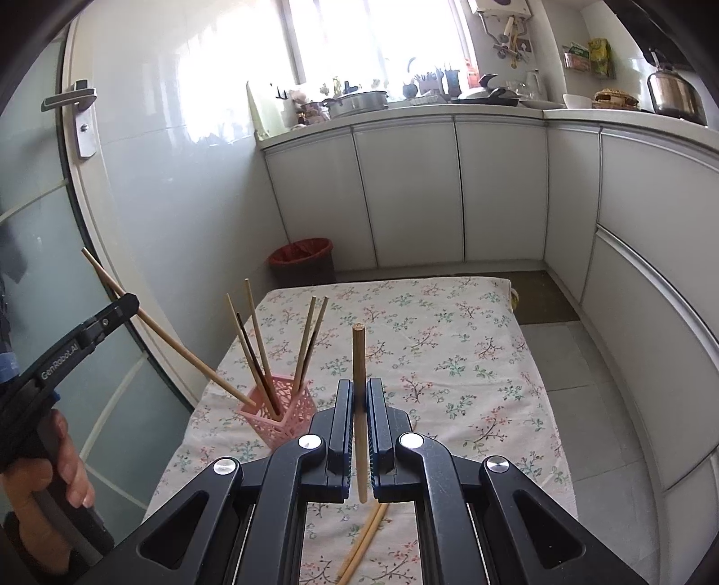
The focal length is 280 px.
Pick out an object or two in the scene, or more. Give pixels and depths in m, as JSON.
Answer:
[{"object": "pink perforated plastic utensil basket", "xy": [288, 412], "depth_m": 0.302}, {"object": "floral tablecloth", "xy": [472, 360], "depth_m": 0.435}]

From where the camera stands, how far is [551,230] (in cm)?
94.4

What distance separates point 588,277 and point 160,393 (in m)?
1.244

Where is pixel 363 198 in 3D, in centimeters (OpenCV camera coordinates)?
(1.3, -48.3, 106.7)

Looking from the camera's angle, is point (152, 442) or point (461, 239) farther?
point (461, 239)

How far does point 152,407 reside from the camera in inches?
15.94

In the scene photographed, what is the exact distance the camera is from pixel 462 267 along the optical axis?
3.900 ft

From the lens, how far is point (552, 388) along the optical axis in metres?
0.658

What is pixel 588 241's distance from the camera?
666 mm

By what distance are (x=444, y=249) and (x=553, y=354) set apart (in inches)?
25.15

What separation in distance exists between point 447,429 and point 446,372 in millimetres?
107

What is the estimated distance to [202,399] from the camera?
46.4 cm

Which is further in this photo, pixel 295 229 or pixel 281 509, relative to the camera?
pixel 295 229

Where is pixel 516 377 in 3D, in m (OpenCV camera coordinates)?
(0.245, 0.096, 0.379)

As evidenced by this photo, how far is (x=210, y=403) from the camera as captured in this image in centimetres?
45.4

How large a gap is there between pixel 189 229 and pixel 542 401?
90.2 cm

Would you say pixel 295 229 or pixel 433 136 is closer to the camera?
pixel 433 136

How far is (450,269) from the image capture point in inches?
47.51
